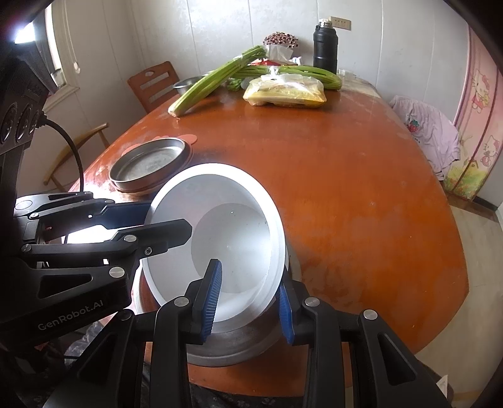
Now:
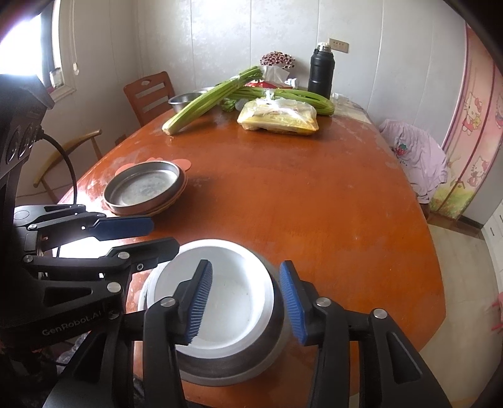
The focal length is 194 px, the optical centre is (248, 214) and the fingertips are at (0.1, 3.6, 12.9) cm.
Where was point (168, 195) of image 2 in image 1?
[174, 167]
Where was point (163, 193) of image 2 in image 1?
[167, 165]
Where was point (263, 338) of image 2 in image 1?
[269, 311]
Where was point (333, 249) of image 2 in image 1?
[347, 218]
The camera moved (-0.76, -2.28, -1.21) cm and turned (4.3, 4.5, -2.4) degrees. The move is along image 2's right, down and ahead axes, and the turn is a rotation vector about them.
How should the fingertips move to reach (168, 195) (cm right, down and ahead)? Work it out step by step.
Same point in image 1: (174, 167)
Lens distortion: too large to triangulate
Estimated depth ≈ 26.4 cm
Right of the camera ≈ -11.5 cm
Down from the camera ≈ -2.9 cm
From the fingertips = (right, down, depth) - fingertips = (-11.5, -2.9, 26.4) - (0.1, 3.6, 12.9) = (-11.6, -6.5, 13.5) cm
If I closed now, would that point be between the fingertips? no
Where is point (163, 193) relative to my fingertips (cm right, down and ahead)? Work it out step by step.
Same point in image 1: (167, 165)
Lens distortion: too large to triangulate
Estimated depth ≈ 25.3 cm
Right of the camera ≈ -12.0 cm
Down from the camera ≈ -3.0 cm
From the fingertips = (right, down, depth) - fingertips = (-12.0, -3.0, 25.3) - (0.1, 3.6, 12.9) = (-12.1, -6.6, 12.4) cm
If I closed now, would that point be between the fingertips? no
